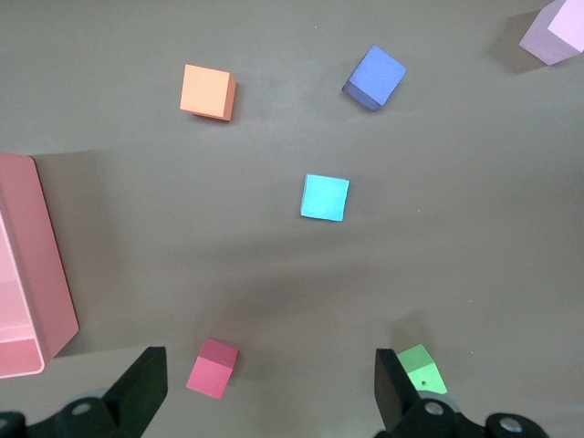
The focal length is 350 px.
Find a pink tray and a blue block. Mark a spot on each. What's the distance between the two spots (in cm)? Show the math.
Pink tray: pixel (37, 312), depth ≈ 50.0 cm
Blue block: pixel (378, 73), depth ≈ 47.6 cm
Offset across the image ≈ 58.2 cm
Depth offset = 50.0 - 47.6 = 2.4 cm
Straight-line distance = √(offset across the image² + depth offset²) = √(58.2² + 2.4²) = 58.2 cm
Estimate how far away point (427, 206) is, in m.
0.574
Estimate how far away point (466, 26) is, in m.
0.526
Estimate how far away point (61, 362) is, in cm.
61.2
